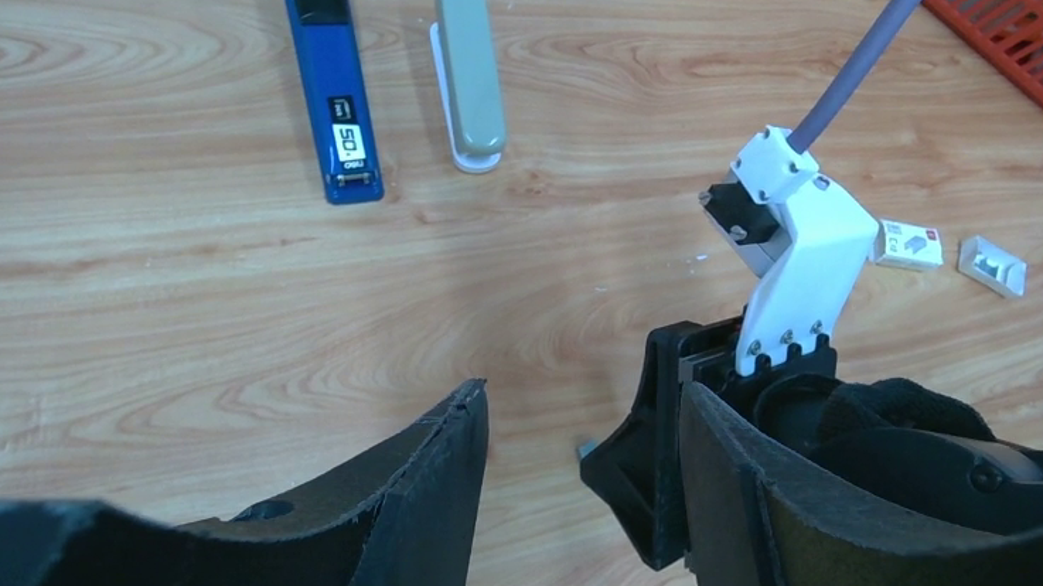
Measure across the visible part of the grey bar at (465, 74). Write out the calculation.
True span ≈ 3.6 cm
Opposite edges: (438, 80), (496, 69)
Span in pixels = √((496 - 438)² + (80 - 69)²) = 59 px
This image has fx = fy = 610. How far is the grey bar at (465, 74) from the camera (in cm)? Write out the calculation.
Distance = focal length × true span / span in pixels = 610 × 3.6 / 59 = 37.2 cm
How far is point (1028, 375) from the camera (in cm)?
48.9
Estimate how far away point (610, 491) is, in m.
0.288
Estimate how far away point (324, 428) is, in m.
0.322
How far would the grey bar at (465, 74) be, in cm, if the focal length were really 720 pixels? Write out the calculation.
Distance = focal length × true span / span in pixels = 720 × 3.6 / 59 = 43.9 cm
